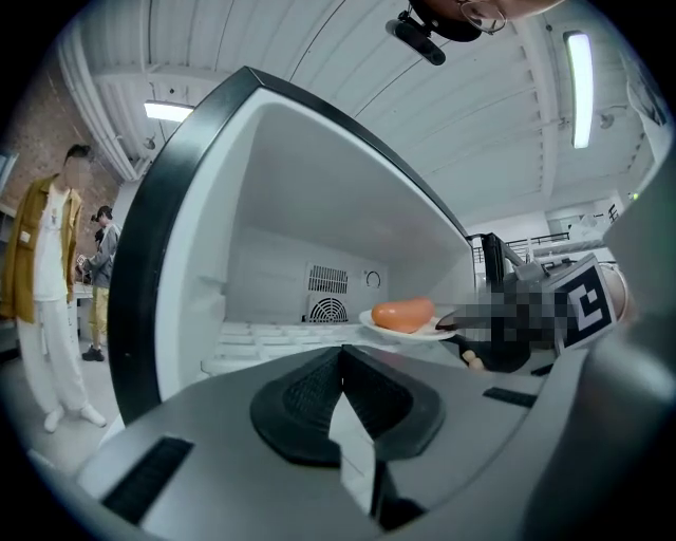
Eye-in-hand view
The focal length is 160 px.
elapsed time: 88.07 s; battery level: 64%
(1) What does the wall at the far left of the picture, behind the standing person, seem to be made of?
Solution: It seems to be made of brick.
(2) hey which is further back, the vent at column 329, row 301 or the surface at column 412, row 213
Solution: The vent at column 329, row 301.
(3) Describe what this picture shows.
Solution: A wide-angle view past a gripper shows the white interior of an open appliance with an orange object on a white plate, while people stand in a bright room with a white ceiling.
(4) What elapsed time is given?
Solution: The elapsed time given is 88.07 s.
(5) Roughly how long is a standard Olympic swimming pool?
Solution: 50 metres
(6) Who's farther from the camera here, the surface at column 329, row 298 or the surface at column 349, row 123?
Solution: The surface at column 329, row 298.
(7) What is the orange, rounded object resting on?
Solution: A white plate
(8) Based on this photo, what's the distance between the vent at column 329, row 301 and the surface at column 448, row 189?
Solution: 112.6in.
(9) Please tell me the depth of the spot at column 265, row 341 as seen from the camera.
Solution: 5.1in.
